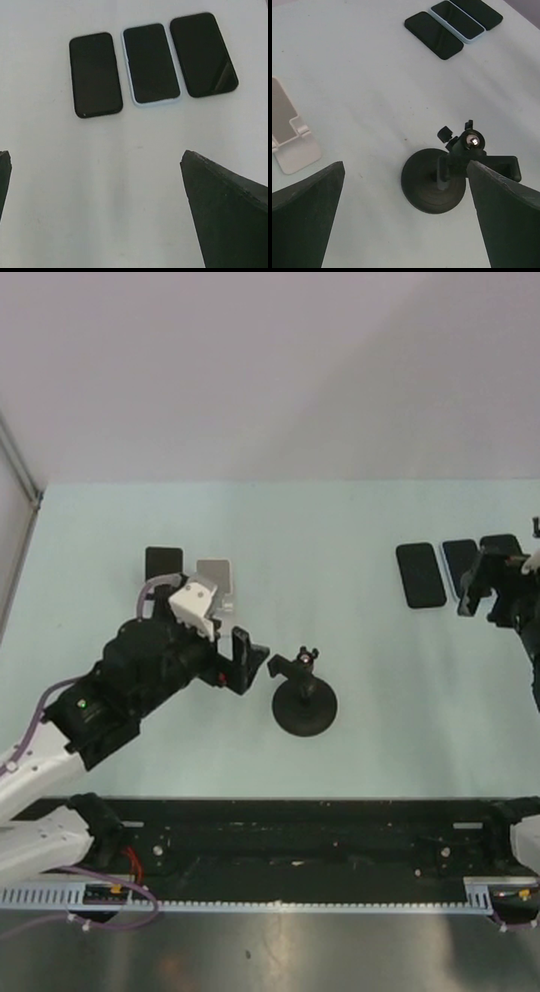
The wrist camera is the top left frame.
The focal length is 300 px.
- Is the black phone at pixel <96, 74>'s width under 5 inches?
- yes
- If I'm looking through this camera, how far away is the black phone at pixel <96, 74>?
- around 18.8 inches
